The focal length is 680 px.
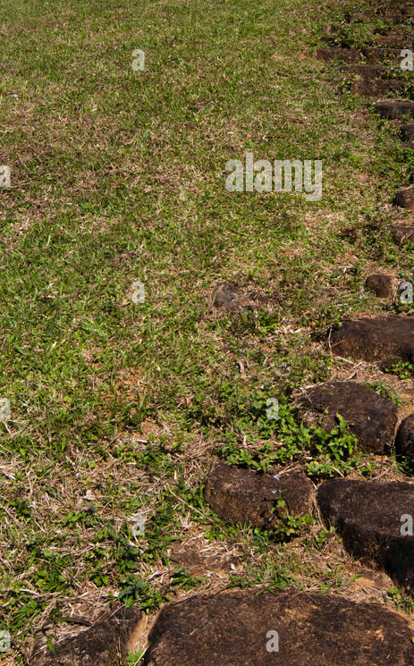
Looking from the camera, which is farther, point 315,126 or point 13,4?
point 13,4

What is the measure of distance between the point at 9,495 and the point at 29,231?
284 cm

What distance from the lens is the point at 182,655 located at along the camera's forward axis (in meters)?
3.08

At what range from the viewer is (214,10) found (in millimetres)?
11090

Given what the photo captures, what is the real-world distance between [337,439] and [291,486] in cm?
39

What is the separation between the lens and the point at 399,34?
972 centimetres

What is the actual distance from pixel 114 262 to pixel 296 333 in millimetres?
1668

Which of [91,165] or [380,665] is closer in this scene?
[380,665]

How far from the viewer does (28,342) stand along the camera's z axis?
4.85 metres

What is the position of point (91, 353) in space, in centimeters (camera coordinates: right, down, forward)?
(-76, 12, 475)

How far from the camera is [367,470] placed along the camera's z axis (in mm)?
3764

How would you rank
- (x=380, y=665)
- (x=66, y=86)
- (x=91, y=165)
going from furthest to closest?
(x=66, y=86), (x=91, y=165), (x=380, y=665)

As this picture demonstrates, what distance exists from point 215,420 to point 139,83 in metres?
5.61

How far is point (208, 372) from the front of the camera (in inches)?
180

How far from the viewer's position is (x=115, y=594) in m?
3.50

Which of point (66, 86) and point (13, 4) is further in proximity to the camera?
point (13, 4)

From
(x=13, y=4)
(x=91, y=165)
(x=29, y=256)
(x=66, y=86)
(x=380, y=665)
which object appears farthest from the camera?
(x=13, y=4)

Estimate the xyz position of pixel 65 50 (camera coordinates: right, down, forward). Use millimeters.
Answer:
(-2086, -4124, 9696)

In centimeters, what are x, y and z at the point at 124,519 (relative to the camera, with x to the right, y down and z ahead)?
(-41, 94, 378)

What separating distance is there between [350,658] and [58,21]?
1101cm

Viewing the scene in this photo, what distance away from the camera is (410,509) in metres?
3.39

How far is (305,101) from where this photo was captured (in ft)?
25.9

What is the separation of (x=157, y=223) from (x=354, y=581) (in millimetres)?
3565
